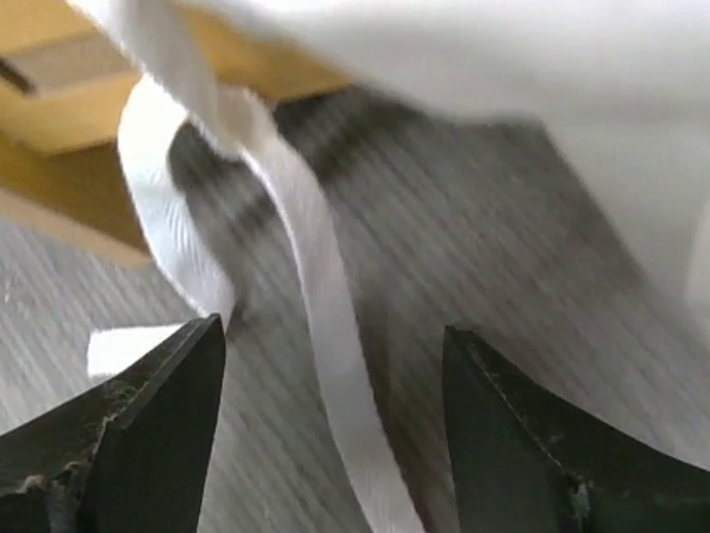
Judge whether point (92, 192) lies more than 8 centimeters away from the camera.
yes
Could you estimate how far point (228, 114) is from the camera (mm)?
106 millimeters
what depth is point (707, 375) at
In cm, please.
14.8 centimeters
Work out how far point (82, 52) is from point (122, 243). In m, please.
0.063 meters
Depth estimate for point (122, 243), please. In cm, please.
15.7 centimeters
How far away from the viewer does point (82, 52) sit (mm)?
100 millimeters
